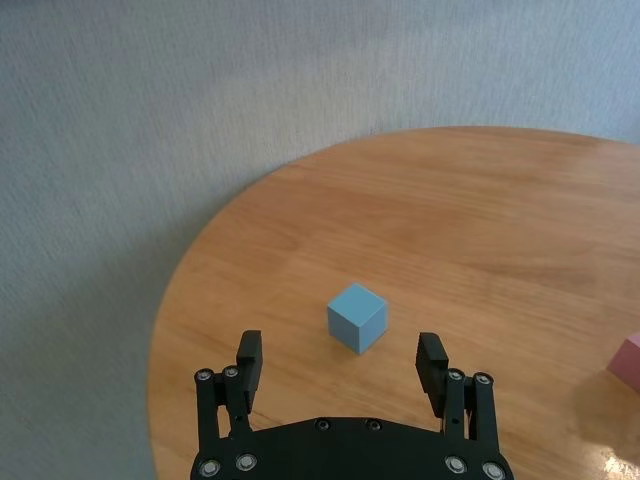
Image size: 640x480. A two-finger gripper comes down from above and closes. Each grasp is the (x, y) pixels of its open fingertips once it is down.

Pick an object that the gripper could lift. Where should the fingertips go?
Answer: [[317, 359], [385, 292]]

